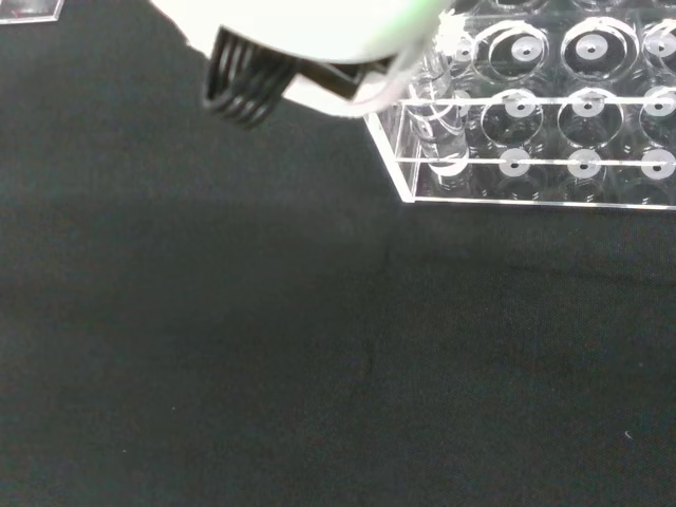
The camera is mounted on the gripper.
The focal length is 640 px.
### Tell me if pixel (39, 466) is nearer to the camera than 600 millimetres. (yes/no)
Yes

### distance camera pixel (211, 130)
Somewhere near 292 millimetres.

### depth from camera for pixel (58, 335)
Pixel (58, 335) sits about 278 millimetres away.

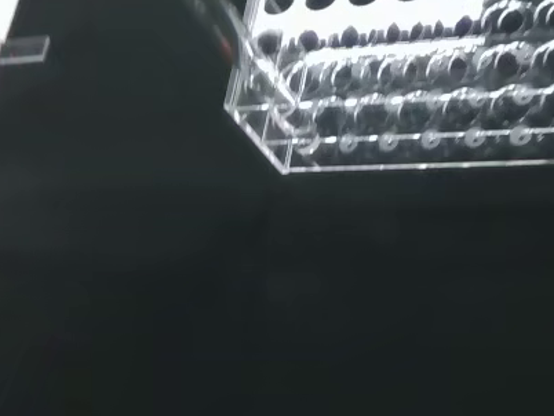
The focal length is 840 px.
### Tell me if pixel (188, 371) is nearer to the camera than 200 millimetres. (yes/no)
No

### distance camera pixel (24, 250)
Somewhere near 539 millimetres.

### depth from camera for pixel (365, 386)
Pixel (365, 386) sits about 412 millimetres away.

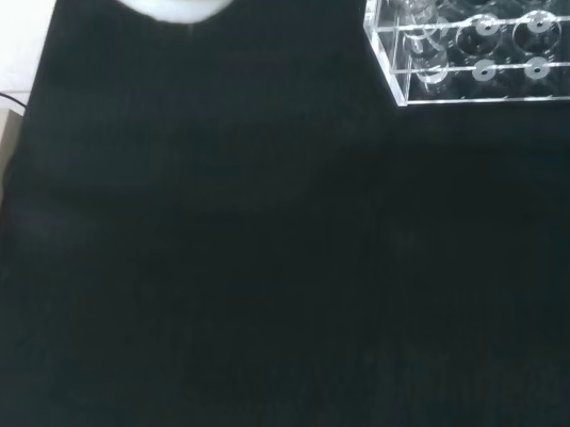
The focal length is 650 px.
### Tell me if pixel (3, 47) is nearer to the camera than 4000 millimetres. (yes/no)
Yes

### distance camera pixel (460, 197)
Somewhere near 306 millimetres.

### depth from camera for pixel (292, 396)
Pixel (292, 396) sits about 308 millimetres away.

